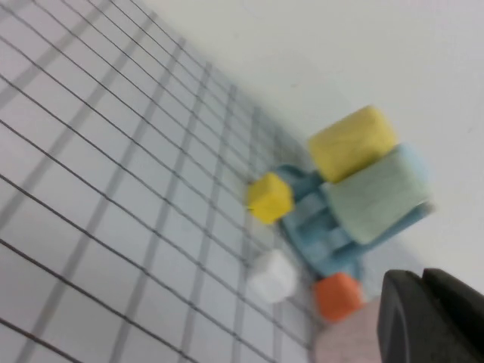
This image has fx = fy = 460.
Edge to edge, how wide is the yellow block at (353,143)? 6.2 centimetres.
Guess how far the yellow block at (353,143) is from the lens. 50.3 centimetres.
